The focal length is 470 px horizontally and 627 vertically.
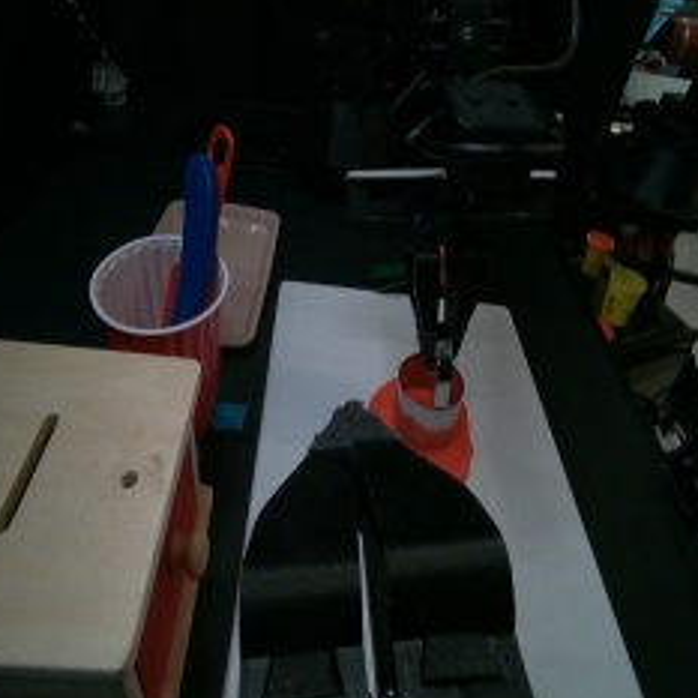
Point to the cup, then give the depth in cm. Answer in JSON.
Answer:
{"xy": [160, 286], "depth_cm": 39.5}

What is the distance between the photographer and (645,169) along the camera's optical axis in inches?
29.69

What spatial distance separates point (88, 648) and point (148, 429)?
9.4cm

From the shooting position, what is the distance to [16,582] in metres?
0.210

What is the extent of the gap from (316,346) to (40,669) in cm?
33.1

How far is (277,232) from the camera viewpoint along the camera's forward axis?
60.1cm

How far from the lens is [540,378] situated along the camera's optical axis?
0.502 meters

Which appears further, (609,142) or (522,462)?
(609,142)

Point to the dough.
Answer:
[453,453]

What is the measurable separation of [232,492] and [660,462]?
0.399m

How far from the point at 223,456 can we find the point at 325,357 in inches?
5.31

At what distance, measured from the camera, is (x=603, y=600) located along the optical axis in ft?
1.178

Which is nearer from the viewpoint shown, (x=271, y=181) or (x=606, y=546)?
(x=606, y=546)

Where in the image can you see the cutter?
[435,363]

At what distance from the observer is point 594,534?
0.394 metres

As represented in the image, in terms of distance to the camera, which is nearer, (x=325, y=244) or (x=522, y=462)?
(x=522, y=462)

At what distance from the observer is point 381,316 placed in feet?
1.750

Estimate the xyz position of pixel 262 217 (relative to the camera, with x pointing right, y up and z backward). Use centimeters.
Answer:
(-11.5, 13.1, -62.0)

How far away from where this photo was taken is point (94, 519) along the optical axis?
0.762ft

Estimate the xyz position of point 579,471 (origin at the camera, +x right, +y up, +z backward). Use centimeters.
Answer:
(21.2, -8.5, -43.2)
